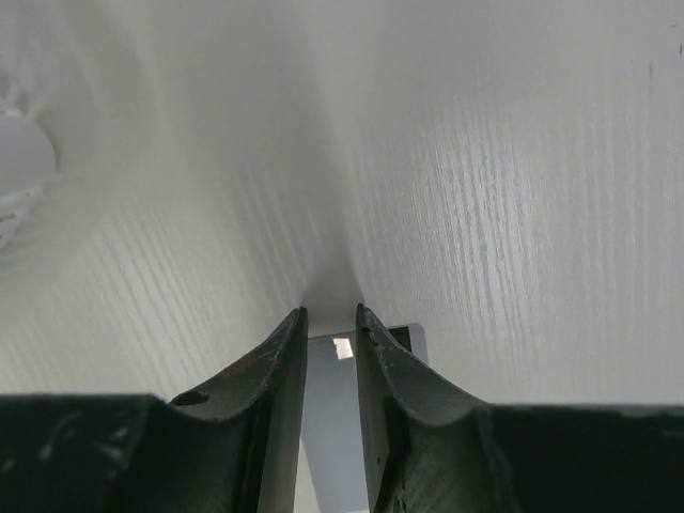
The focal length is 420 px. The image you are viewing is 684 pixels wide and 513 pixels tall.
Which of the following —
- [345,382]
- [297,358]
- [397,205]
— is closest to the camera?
[297,358]

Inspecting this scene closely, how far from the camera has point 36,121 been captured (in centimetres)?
12.8

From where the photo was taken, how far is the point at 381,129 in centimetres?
12.9

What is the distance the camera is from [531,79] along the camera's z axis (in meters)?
0.124

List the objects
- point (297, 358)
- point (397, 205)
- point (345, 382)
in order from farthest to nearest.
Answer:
point (345, 382) → point (397, 205) → point (297, 358)

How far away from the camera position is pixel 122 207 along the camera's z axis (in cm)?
13.8

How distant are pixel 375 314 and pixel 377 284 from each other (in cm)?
1.1

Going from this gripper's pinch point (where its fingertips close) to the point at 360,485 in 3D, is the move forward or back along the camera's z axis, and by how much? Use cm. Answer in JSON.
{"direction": "forward", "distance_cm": 2.6}

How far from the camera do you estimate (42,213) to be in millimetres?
139

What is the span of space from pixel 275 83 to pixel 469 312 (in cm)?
10.0

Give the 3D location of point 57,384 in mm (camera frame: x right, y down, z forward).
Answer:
(-111, 48, 161)

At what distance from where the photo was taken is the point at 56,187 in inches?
5.38

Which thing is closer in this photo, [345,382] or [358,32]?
[358,32]

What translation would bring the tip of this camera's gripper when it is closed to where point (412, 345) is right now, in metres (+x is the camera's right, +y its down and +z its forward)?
(0.029, 0.011, 0.004)

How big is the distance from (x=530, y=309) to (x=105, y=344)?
15.6 cm

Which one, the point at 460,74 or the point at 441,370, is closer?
the point at 460,74

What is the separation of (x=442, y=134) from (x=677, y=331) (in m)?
0.113

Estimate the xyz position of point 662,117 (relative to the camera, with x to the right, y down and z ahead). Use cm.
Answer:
(9.8, -4.4, 12.7)

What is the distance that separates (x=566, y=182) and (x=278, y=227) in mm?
95

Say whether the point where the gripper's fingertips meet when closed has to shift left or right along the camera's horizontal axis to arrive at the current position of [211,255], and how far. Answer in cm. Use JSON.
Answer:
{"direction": "left", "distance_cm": 4.1}

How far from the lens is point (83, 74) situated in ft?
0.411

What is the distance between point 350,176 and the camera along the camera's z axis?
0.440 feet

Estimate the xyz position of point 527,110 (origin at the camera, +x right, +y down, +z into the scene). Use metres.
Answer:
(0.057, -0.046, 0.127)

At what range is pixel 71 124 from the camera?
0.130m

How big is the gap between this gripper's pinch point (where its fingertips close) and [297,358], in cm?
3.5

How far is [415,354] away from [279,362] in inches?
2.90
